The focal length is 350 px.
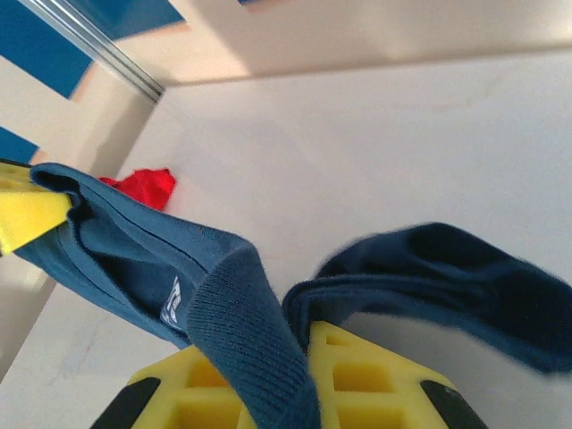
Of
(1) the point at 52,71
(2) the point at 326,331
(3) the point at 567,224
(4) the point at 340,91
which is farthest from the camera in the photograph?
(1) the point at 52,71

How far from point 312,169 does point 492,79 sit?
0.217m

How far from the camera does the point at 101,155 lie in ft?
2.468

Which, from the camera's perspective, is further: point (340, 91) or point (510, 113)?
point (340, 91)

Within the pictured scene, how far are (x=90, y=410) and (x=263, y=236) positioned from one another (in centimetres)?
34.0

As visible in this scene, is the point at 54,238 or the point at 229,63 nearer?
the point at 54,238

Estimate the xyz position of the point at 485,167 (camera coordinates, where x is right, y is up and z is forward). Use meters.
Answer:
(0.192, 0.045, 0.333)

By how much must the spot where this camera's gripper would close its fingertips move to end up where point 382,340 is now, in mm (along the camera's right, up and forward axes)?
(87, -81, 223)

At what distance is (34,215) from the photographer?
0.185m

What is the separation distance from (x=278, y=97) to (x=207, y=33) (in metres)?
0.152

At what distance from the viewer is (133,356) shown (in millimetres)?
476

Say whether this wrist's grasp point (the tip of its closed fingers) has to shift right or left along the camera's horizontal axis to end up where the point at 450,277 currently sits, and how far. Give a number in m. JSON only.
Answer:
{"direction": "right", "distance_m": 0.053}

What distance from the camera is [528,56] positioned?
1.164ft

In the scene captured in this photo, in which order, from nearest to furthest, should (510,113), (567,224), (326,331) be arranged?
(326,331) → (567,224) → (510,113)

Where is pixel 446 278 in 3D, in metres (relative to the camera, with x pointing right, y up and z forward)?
(0.054, -0.021, 0.116)

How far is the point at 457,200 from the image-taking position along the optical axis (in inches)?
13.15

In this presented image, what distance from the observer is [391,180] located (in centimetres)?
38.1

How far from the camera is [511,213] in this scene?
0.304m

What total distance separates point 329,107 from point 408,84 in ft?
0.347

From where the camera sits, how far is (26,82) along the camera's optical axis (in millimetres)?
629

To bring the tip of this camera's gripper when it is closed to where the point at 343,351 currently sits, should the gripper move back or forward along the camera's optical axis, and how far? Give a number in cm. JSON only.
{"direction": "back", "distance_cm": 2.0}

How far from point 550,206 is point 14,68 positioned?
808 mm

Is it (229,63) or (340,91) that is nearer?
(340,91)

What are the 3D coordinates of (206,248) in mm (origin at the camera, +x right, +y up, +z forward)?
(-23, -10, 101)

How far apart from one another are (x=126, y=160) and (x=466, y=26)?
0.639m

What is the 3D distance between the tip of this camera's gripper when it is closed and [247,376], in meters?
0.036

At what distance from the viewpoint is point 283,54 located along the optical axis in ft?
1.722
